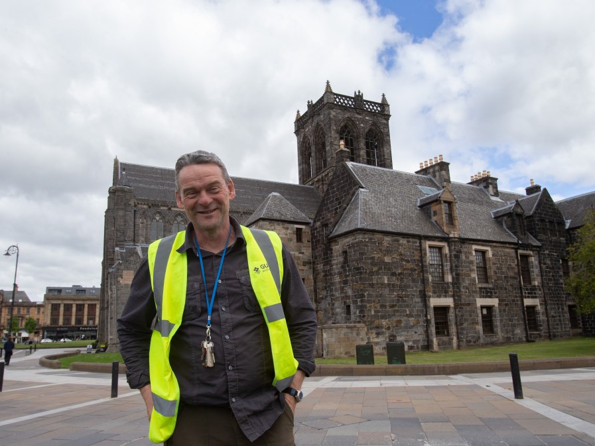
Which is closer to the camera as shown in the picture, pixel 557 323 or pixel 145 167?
pixel 557 323

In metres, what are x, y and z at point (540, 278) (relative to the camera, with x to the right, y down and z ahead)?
(15.27, 3.50, 29.06)

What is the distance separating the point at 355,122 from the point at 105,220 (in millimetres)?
25334

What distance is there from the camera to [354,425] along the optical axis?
7277 millimetres

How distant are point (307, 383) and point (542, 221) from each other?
2434 cm

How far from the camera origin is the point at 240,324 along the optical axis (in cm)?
261

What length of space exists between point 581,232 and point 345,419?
1849 cm

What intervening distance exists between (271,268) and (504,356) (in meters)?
18.5

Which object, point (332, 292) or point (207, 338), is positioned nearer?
point (207, 338)

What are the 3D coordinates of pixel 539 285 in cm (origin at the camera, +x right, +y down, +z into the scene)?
(1507, 392, 2882)

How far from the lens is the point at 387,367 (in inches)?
565

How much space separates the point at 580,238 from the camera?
2635 cm

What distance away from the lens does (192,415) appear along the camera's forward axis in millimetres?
2509

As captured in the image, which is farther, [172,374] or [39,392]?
[39,392]

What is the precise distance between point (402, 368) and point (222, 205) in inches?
503

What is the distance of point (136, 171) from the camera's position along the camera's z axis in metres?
42.2

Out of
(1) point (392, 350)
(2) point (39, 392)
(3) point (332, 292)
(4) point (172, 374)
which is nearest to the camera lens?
(4) point (172, 374)

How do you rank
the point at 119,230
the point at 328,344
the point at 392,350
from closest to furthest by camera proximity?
the point at 392,350
the point at 328,344
the point at 119,230

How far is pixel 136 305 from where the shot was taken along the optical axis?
281 centimetres

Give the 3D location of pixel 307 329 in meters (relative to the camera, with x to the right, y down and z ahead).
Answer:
(0.06, 0.65, 2.82)

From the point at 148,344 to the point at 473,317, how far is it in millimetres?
25160

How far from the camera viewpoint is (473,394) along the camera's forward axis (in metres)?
9.88

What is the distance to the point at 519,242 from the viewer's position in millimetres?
28537
